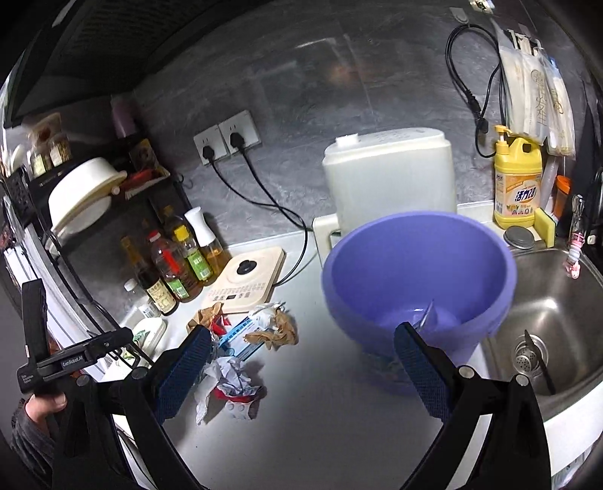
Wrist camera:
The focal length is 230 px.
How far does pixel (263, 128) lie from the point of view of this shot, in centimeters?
About 47.0cm from the camera.
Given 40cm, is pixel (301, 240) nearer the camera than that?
no
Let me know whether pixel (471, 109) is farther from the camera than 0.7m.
no
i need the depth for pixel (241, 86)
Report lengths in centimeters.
Approximately 41.3cm.
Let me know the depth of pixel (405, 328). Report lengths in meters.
Approximately 0.095m.
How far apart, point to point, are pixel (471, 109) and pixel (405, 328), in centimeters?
Roughly 54.1cm.
